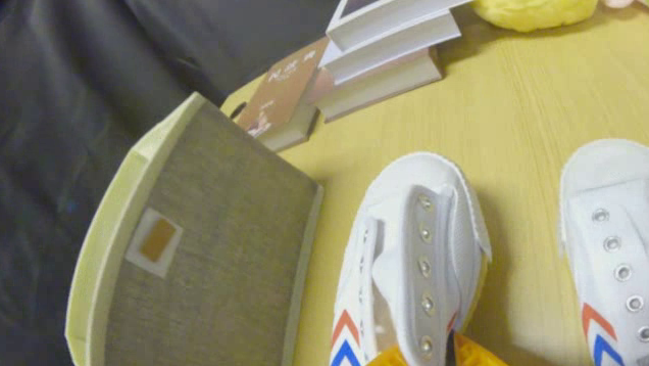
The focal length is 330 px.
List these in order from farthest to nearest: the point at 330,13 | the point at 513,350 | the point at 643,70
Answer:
the point at 330,13 → the point at 643,70 → the point at 513,350

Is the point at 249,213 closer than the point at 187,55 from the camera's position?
Yes

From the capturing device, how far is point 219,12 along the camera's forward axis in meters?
0.797

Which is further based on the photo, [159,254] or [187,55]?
[187,55]

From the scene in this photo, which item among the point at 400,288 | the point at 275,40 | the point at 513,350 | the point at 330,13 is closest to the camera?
the point at 400,288

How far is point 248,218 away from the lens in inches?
11.05

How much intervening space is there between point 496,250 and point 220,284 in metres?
0.206

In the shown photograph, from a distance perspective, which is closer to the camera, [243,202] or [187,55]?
[243,202]

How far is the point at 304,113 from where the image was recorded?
17.73 inches

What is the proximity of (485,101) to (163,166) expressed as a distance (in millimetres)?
287

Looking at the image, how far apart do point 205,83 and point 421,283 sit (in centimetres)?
108.4

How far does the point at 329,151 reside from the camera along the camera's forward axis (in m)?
0.394

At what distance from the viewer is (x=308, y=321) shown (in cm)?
27.7

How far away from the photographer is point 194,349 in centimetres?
20.4

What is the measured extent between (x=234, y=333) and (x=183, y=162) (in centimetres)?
15.2

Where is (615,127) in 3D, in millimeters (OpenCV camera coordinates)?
(218, -58, 184)

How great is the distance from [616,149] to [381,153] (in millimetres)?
225

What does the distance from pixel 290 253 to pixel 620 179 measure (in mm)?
274

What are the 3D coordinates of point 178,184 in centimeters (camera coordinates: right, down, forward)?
(-11.1, -0.1, 23.3)

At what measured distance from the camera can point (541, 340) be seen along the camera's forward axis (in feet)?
0.477

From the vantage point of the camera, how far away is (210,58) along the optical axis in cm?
93.0

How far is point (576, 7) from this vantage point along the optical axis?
24.2cm

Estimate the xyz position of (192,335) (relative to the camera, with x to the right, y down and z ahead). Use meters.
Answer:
(-0.107, 0.118, 0.207)
